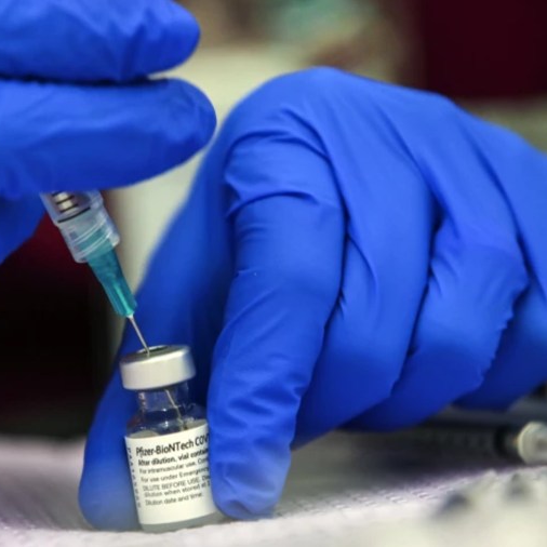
What is the direct line distance between the gray flip-off cap located at (x=157, y=368) and the syringe located at (x=93, y=245)? In centimeters, please. Just the number.
2.9
Straight-line distance, the vaccine vial located at (x=168, y=441) to pixel (x=322, y=384)? In centimeters, please. Just the number.
3.5
Please tell me the depth of pixel (x=236, y=408) as seen from the camera. In centimeters, please. Just the number.
28.7
Quick one: depth of the blue nitrile glove located at (x=357, y=277)? In centimeters, please. Just the number.
29.9
What's the camera depth reading for the syringe located at (x=93, y=245)? In centimeters, please. Just the number.
29.7
